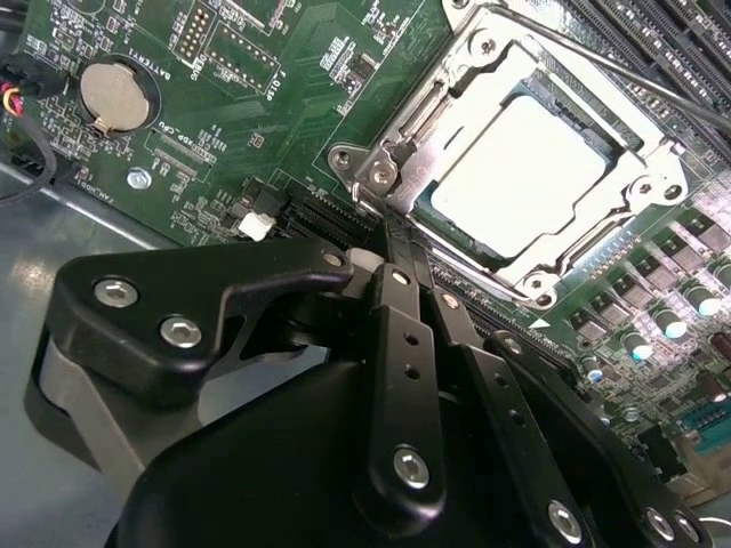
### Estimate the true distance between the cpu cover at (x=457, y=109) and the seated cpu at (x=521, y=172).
2.8 cm

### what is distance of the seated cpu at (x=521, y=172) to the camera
13.9 cm

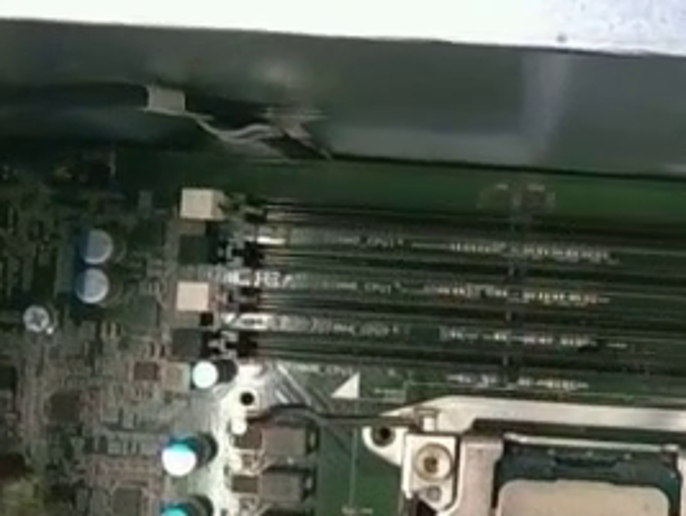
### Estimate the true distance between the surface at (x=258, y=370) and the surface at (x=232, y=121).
5.9 cm

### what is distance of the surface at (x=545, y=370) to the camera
23.0 cm

